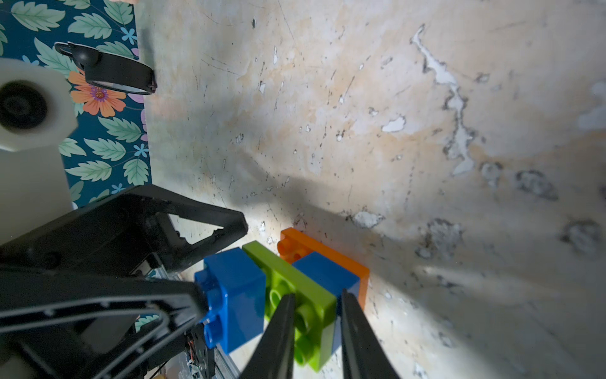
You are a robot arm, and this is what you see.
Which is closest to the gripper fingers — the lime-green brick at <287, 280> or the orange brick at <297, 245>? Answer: the lime-green brick
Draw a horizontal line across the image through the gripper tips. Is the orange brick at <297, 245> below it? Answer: no
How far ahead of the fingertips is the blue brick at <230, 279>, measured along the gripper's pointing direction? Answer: ~0.5 cm
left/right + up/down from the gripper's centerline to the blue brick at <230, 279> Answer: left 3.7 cm, up 0.9 cm
